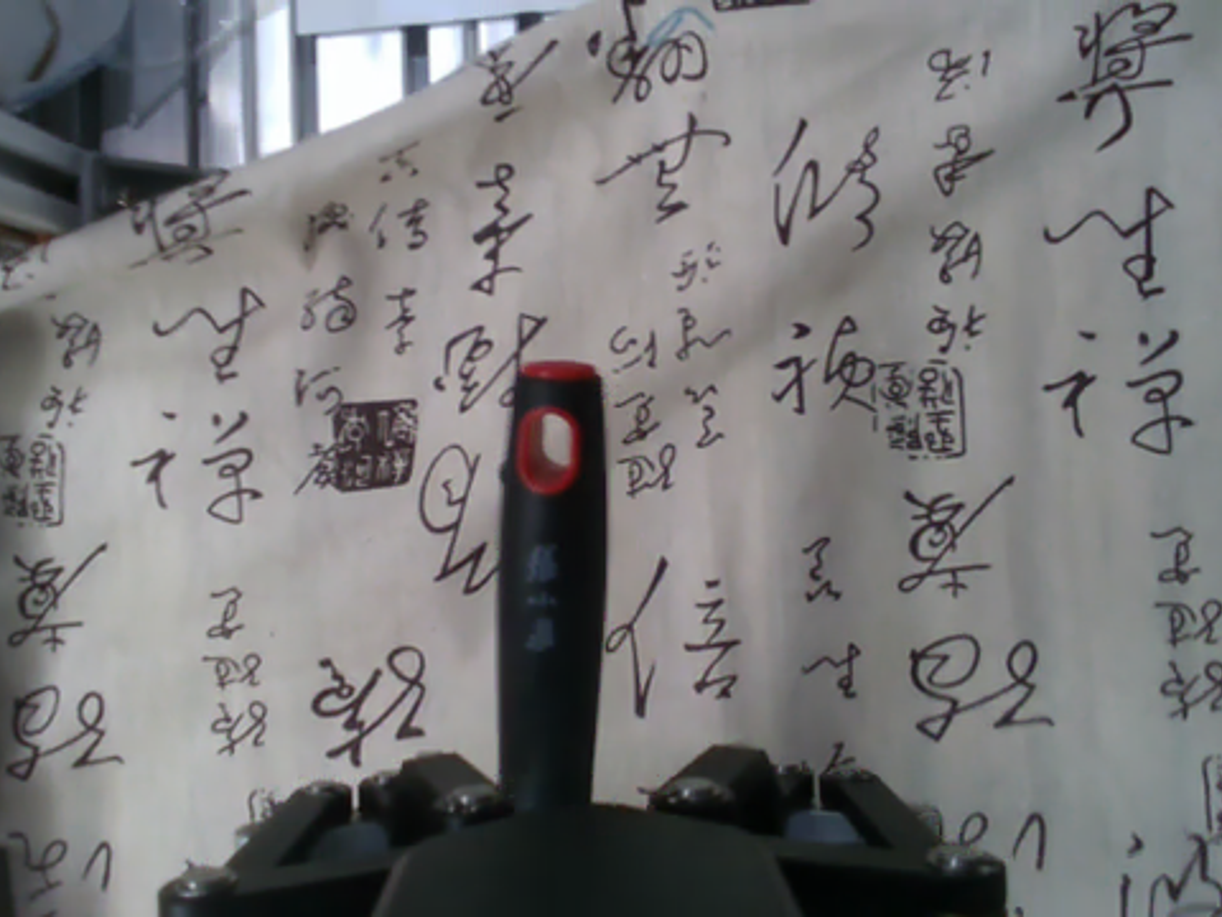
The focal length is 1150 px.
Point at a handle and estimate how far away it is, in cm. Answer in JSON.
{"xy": [553, 520], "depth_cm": 25.8}
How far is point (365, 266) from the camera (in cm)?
39.4
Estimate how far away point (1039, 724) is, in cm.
36.2
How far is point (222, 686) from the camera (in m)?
0.392
